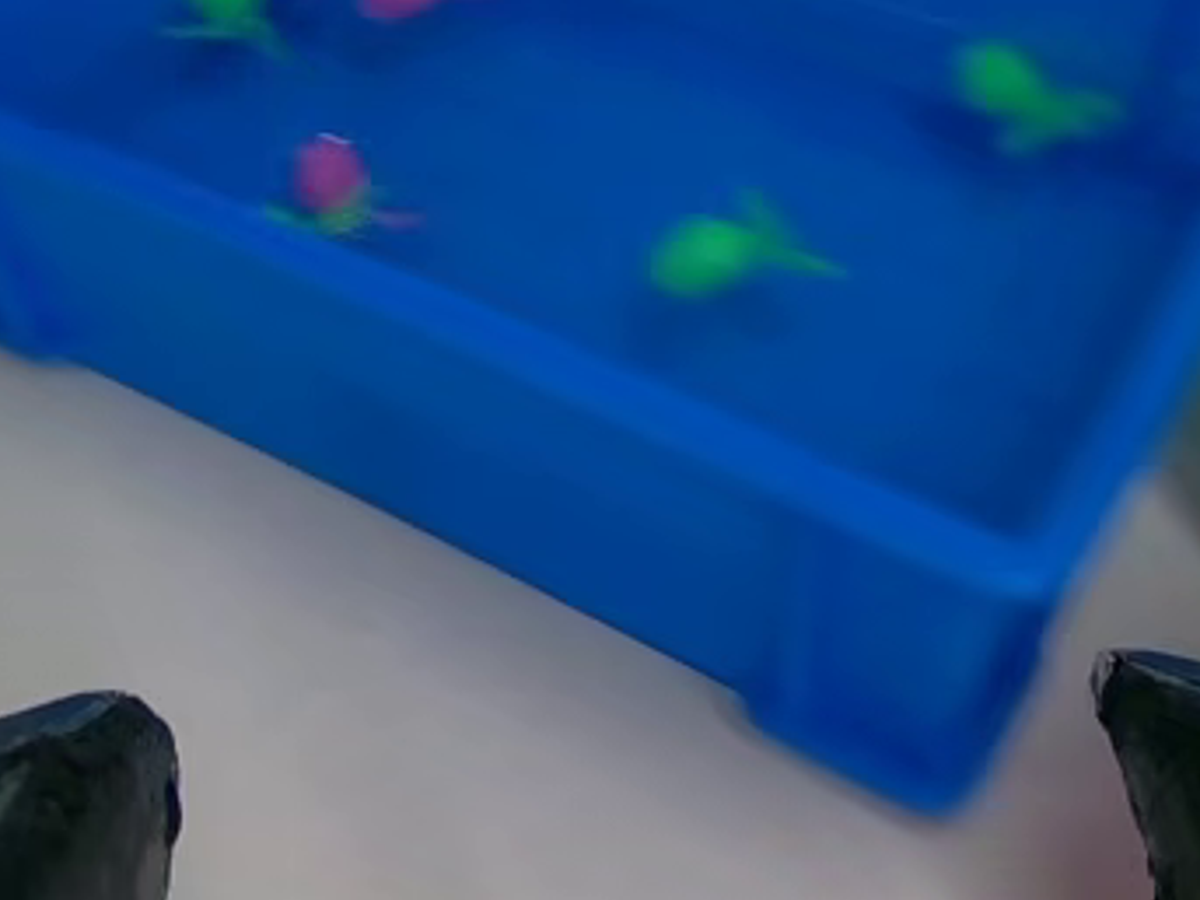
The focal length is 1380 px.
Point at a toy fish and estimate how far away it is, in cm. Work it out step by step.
Position in the image: (1002, 82)
Opposite edges: (955, 70), (1075, 135)
Apparent span = sqrt((1075 - 955)**2 + (135 - 70)**2) = 136 px
True span ~ 3.2 cm
Distance = focal length * true span / apparent span = 1380 * 3.2 / 136 = 32.5 cm
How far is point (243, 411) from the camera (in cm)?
31.1
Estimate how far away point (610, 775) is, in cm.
27.6
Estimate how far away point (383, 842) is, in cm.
27.2
